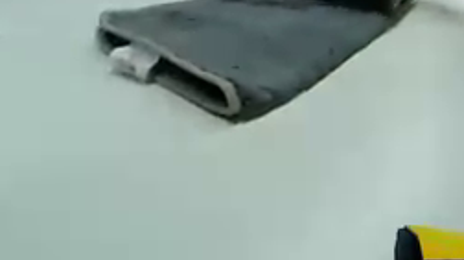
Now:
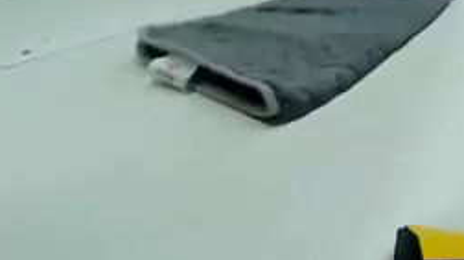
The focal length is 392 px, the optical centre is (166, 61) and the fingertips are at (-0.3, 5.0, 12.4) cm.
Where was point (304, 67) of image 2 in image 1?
[267, 65]
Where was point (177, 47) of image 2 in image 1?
[138, 36]
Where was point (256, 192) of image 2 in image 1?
[215, 192]
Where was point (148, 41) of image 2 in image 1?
[108, 28]
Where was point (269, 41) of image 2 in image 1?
[232, 34]
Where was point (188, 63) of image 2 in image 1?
[150, 54]
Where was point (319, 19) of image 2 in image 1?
[282, 13]
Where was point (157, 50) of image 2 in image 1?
[118, 38]
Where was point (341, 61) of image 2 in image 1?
[303, 60]
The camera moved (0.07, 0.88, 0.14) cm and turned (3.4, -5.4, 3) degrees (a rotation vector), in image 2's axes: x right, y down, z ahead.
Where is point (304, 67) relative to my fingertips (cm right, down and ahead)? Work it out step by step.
In image 1: (267, 65)
Lens distortion: small
With the camera's turn undone = (267, 65) rotated by (-3.4, 5.4, -3) degrees = (308, 82)
Disparity in y = 82 - 67 = 15 px
Pixels from centre = 82 - 61 = 21 px
Depth = (focal length × move down - pixels from centre × move ahead) / disparity = (392 × 0.88 - 21 × 0.14) / 15 = (344.96 - 2.94) / 15 = 342.02 / 15 = 22.8 cm
Right of the camera ≈ 8.5 cm
Down from the camera ≈ 0.4 cm
From the fingertips = (right, down, depth) - fingertips = (8.5, 0.4, 22.8) - (-0.3, 5.0, 12.4) = (8.8, -4.6, 10.4) cm
If I closed now, would that point be between the fingertips? no
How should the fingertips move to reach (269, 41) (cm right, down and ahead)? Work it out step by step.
In image 1: (232, 34)
Lens distortion: too large to triangulate
Depth by eye ≈ 28.9 cm
Right of the camera ≈ 7.8 cm
Down from the camera ≈ -1.5 cm
From the fingertips = (right, down, depth) - fingertips = (7.8, -1.5, 28.9) - (-0.3, 5.0, 12.4) = (8.1, -6.5, 16.5) cm
If I closed now, would that point be between the fingertips? no
